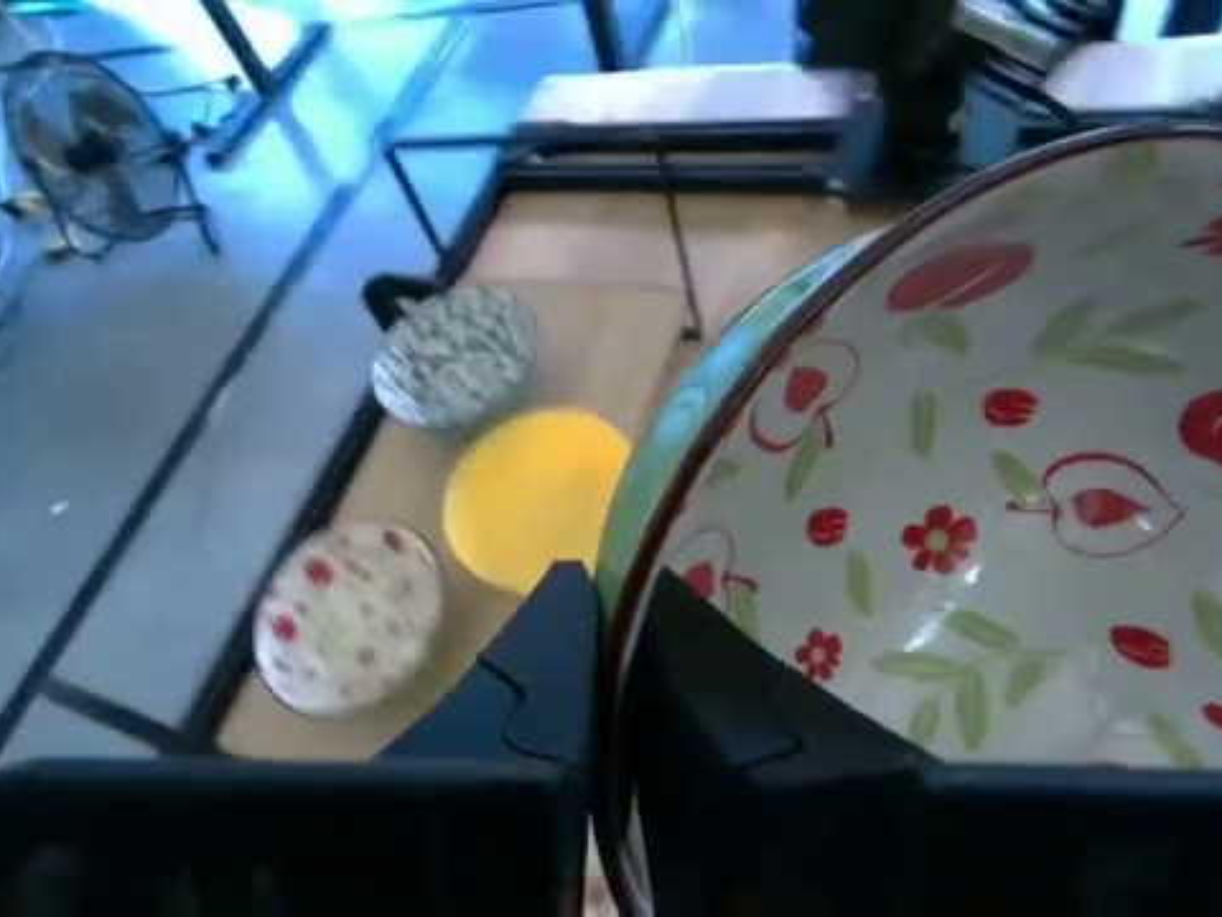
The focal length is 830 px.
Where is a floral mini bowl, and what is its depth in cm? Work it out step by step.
Position in the image: (350, 612)
Opposite edges: (255, 618), (439, 618)
Apparent span = 439 − 255 = 184 px
Physical span ≈ 11.8 cm
Distance from the camera = focal length × physical span / apparent span = 830 × 11.8 / 184 = 53.2 cm
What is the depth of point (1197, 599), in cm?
13.5
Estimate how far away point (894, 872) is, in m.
0.037
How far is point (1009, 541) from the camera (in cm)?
14.2
